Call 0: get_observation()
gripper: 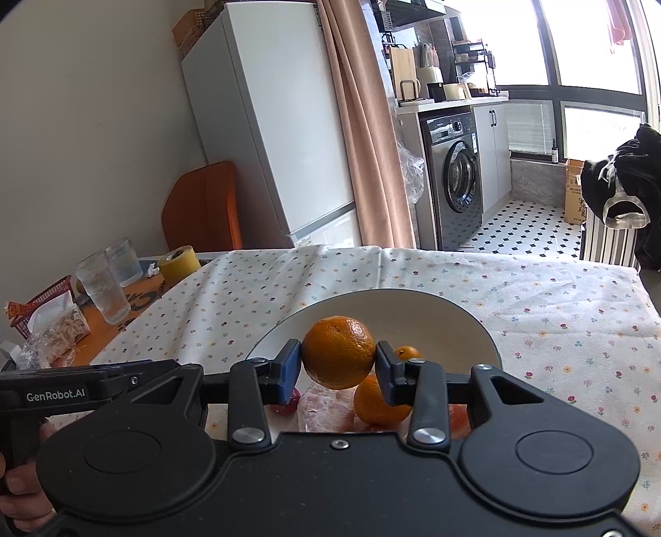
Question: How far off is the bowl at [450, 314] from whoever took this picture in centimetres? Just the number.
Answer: 25.3

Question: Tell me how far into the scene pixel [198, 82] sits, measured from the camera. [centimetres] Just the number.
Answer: 100.3

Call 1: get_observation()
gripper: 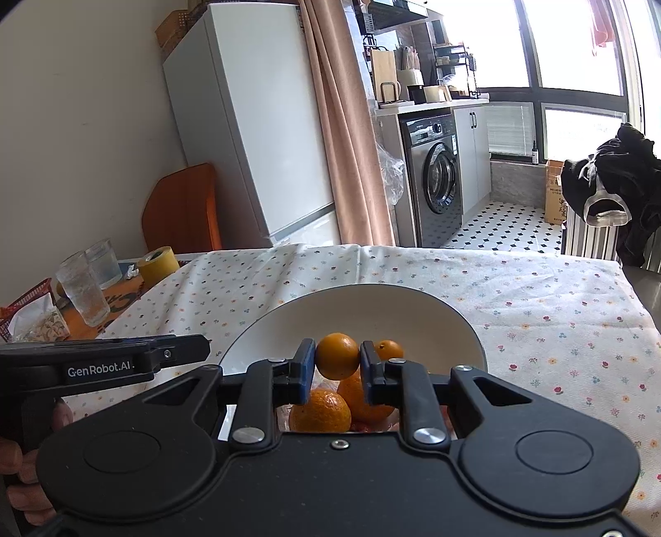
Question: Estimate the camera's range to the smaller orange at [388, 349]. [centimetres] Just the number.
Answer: 23.2

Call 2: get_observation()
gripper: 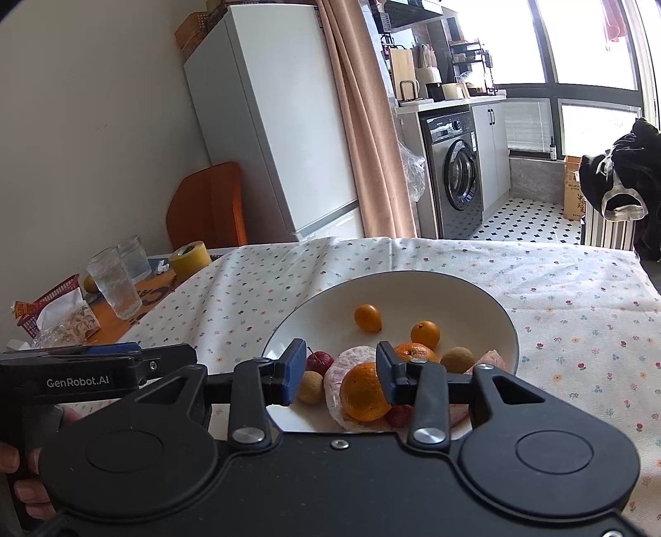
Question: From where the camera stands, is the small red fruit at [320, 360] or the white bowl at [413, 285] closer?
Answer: small red fruit

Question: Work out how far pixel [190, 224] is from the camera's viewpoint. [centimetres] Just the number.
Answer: 119.3

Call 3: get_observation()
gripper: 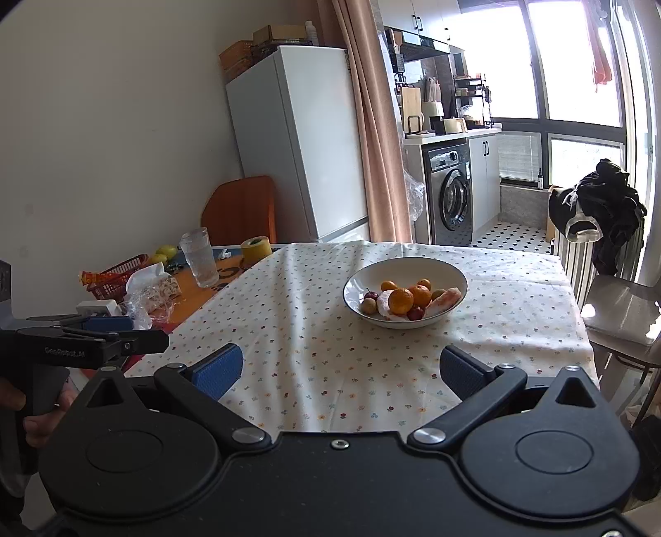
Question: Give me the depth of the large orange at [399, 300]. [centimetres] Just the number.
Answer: 44.7

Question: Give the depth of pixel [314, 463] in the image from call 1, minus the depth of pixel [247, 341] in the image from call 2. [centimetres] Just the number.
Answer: -28.7

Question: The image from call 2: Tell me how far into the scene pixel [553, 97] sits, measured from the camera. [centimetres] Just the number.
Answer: 171.4

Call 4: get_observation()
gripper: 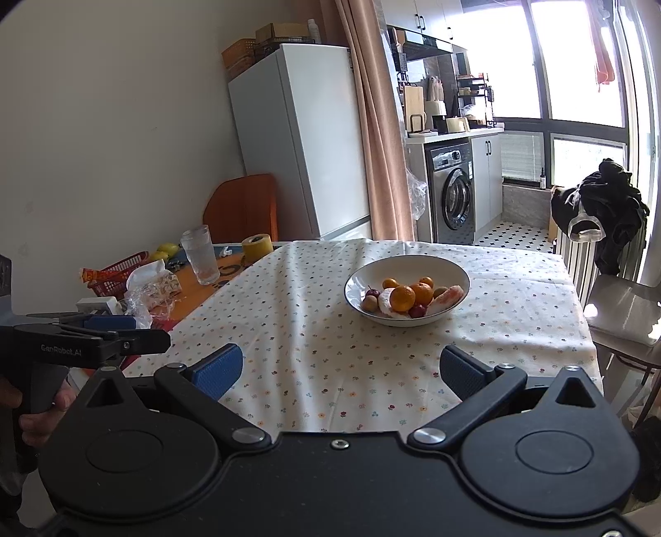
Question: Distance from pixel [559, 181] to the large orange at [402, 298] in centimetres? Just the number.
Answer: 274.9

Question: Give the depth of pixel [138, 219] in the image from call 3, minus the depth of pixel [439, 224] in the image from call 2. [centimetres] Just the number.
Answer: -41.6

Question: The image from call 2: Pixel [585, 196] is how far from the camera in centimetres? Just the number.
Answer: 77.6

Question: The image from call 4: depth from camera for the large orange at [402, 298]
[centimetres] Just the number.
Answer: 44.2

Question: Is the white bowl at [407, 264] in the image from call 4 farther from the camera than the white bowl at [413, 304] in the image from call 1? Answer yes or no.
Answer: Yes.

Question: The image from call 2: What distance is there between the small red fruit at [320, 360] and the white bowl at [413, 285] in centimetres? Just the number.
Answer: 12.0

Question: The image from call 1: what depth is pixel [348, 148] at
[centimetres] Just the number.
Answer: 112.1

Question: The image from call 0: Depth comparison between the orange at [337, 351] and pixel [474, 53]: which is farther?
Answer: pixel [474, 53]

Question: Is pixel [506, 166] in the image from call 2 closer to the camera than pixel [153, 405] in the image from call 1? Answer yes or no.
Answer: No.

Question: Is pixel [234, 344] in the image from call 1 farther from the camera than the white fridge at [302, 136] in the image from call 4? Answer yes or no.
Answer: No.

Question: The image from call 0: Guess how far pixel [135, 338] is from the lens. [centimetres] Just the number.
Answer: 38.3

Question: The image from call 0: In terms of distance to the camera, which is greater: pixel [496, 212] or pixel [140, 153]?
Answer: pixel [496, 212]

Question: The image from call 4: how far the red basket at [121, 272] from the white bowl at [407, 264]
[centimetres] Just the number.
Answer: 77.9

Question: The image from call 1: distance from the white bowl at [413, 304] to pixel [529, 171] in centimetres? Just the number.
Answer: 249.2

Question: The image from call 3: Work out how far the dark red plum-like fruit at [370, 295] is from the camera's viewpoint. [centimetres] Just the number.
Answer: 51.2

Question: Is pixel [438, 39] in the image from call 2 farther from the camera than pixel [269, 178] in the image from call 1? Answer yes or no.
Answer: Yes.

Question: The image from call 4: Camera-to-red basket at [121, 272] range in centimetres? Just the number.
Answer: 73.3

